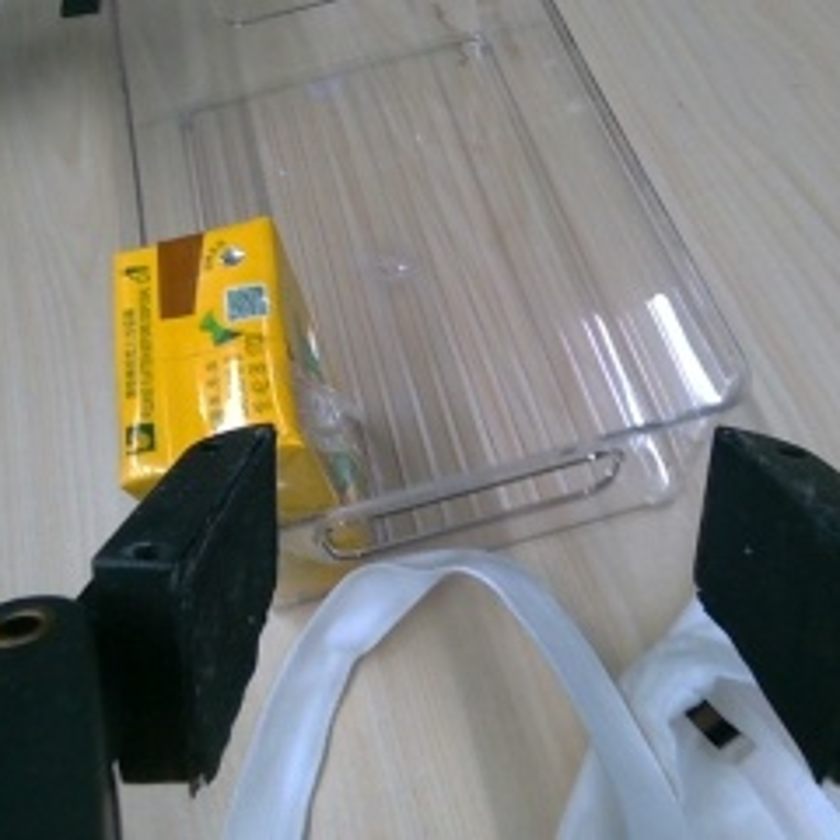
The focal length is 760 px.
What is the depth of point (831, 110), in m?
0.328
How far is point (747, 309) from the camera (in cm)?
28.9
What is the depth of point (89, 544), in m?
0.274
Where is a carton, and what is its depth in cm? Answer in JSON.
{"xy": [201, 358], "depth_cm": 16.8}
